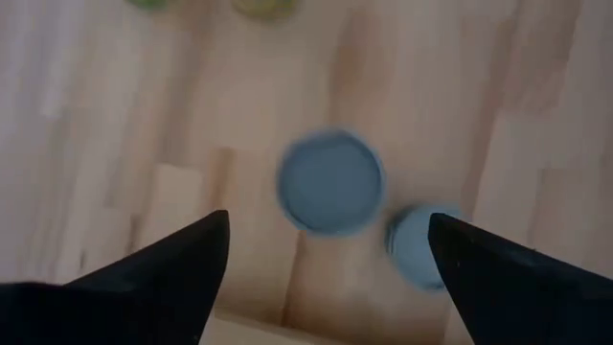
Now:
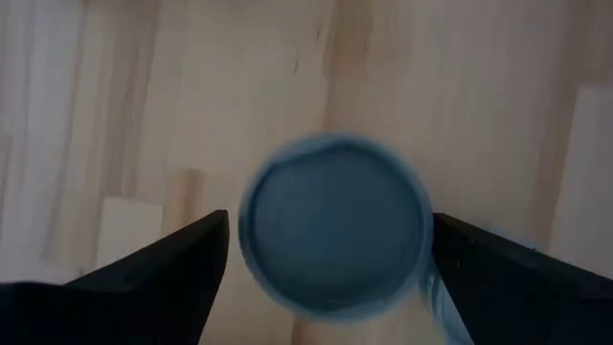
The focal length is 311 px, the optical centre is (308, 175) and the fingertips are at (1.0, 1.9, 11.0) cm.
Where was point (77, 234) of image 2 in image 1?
[134, 191]
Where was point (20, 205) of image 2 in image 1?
[88, 167]
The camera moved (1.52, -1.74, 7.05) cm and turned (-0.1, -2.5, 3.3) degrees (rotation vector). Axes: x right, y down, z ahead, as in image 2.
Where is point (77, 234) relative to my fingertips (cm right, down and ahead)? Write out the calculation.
In image 1: (134, 191)
Lens distortion: small
With the camera's turn undone = (134, 191) rotated by (0.1, 2.5, -3.3) degrees = (153, 199)
Disparity in x = 153 − 77 = 76 px
Pixels from centre = 153 − 308 = -155 px
Depth = (focal length × move right − pixels from centre × move ahead) / disparity = (311 × 1.52 − (-155) × 7.05) / 76 = (472.72 − (-1092.75)) / 76 = 1565.47 / 76 = 20.6 cm
Right of the camera ≈ -15.6 cm
Down from the camera ≈ 3.9 cm
From the fingertips = (right, down, depth) − fingertips = (-15.6, 3.9, 20.6) − (1.0, 1.9, 11.0) = (-16.6, 2.0, 9.6) cm
Between the fingers? no
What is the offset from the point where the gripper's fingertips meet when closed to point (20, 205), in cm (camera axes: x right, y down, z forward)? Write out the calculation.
In image 1: (88, 167)
Lens distortion: small
With the camera's turn undone = (88, 167) rotated by (0.1, 2.5, -3.3) degrees = (108, 179)
Disparity in x = 108 − 20 = 88 px
Pixels from centre = 108 − 308 = -200 px
Depth = (focal length × move right − pixels from centre × move ahead) / disparity = (311 × 1.52 − (-200) × 7.05) / 88 = (472.72 − (-1410)) / 88 = 1882.72 / 88 = 21.4 cm
Right of the camera ≈ -20.1 cm
Down from the camera ≈ 2.1 cm
From the fingertips = (right, down, depth) − fingertips = (-20.1, 2.1, 21.4) − (1.0, 1.9, 11.0) = (-21.1, 0.2, 10.4) cm
Between the fingers? no
